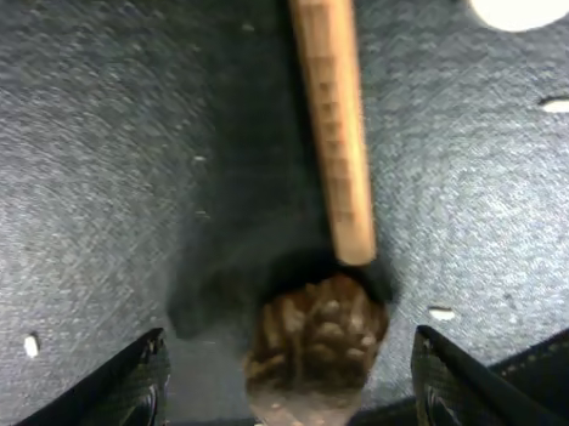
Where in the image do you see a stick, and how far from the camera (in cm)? 332,123, 6.7 centimeters
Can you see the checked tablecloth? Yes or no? No.
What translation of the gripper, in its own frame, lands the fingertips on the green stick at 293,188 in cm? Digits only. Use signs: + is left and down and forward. Green stick not found.
